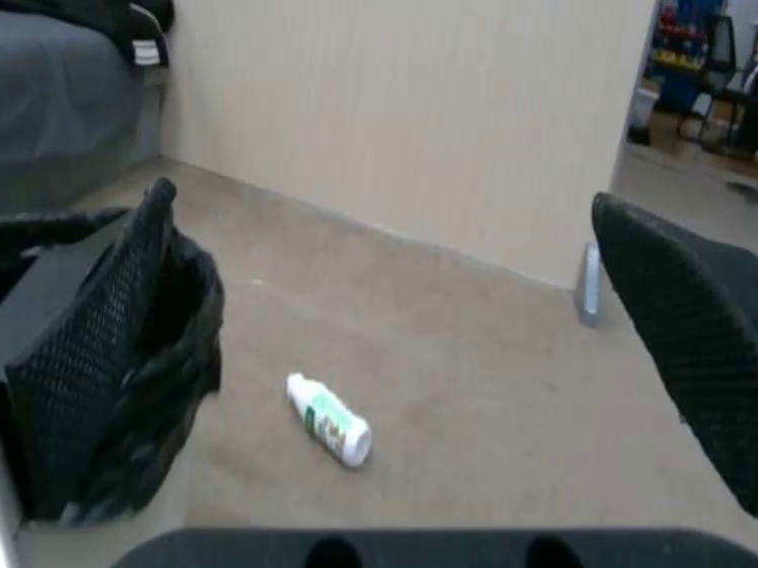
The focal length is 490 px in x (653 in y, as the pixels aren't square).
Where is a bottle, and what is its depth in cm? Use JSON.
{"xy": [329, 420], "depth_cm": 64.1}
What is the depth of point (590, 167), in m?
1.177
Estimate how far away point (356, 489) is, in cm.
62.0
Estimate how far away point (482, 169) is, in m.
1.238
